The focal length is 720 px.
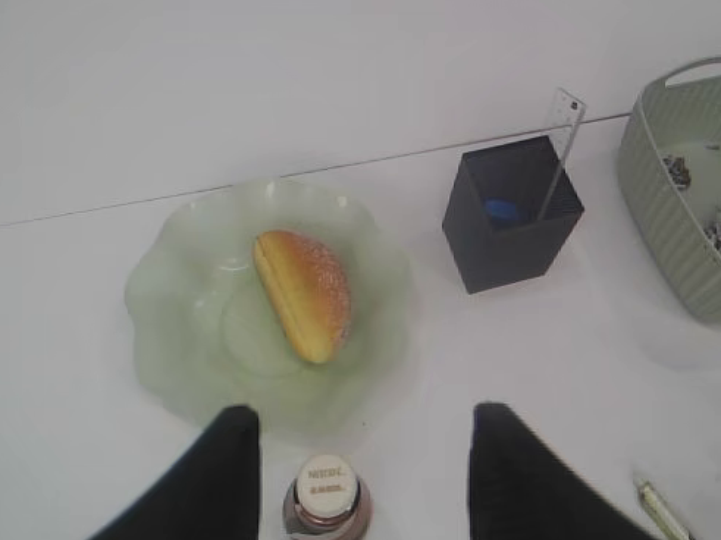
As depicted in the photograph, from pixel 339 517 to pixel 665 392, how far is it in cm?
31.9

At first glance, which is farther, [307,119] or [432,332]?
[307,119]

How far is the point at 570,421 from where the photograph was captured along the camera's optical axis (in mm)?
564

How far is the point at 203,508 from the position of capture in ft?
0.280

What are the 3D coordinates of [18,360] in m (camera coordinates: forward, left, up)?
(0.575, 0.272, -0.072)

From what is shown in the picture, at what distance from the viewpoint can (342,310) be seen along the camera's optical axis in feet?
1.784

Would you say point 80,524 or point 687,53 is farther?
point 687,53

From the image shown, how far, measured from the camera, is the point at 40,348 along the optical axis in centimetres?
58.0

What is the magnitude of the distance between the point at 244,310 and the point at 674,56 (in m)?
0.502

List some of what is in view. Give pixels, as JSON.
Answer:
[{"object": "clear ruler", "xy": [563, 150]}]

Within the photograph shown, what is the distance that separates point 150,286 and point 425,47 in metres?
0.375

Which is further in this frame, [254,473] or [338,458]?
[338,458]

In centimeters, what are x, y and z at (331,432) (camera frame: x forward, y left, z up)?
(51.3, 2.1, -11.5)

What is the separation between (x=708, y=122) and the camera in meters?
0.673

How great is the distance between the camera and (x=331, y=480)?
0.379 m

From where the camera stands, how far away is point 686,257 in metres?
0.567

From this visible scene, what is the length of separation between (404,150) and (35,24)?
39.8 centimetres

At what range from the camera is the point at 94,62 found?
71.3cm
